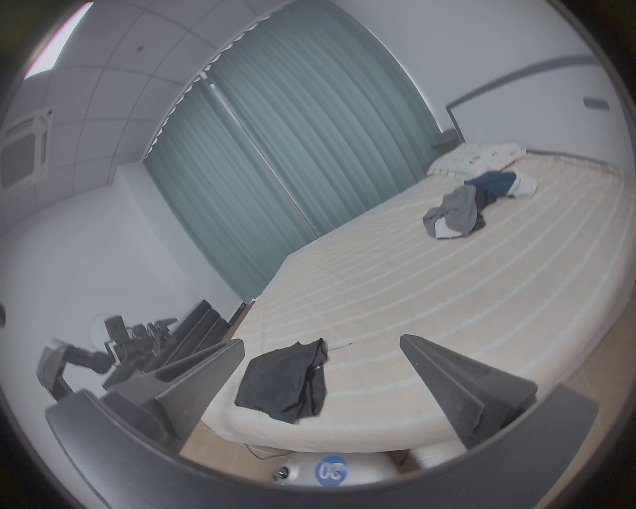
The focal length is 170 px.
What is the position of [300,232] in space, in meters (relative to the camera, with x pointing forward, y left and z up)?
(1.947, 0.189, 0.252)

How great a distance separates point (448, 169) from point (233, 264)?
8.526 ft

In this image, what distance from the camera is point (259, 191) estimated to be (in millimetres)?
1796

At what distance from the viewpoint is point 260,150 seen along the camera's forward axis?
159.6 centimetres

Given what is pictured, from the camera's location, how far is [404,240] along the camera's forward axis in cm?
69.9

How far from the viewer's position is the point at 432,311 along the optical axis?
364 mm

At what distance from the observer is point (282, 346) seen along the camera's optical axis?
0.585 metres

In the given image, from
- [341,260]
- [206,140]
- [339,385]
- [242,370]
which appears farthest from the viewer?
[206,140]

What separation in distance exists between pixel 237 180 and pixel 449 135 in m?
2.234

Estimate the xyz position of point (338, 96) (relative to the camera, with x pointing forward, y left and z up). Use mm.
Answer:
(1274, -197, 1498)

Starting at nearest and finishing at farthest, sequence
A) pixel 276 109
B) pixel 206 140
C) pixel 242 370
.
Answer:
1. pixel 242 370
2. pixel 276 109
3. pixel 206 140

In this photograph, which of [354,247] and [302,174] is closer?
[354,247]

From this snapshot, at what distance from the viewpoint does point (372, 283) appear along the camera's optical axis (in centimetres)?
60.0

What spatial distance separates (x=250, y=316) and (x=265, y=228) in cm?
123.0

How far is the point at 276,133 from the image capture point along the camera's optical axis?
1.500 m

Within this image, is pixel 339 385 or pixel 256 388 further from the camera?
pixel 256 388

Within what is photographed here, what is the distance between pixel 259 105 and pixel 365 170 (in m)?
1.300

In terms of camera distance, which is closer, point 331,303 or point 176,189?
point 331,303

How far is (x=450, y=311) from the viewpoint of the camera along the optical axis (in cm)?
33.0

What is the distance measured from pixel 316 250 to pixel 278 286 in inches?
16.29

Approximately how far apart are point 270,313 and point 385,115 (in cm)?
192.1

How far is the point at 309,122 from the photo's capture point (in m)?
1.423

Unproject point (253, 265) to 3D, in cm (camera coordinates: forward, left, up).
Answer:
(225.2, 86.3, -15.2)
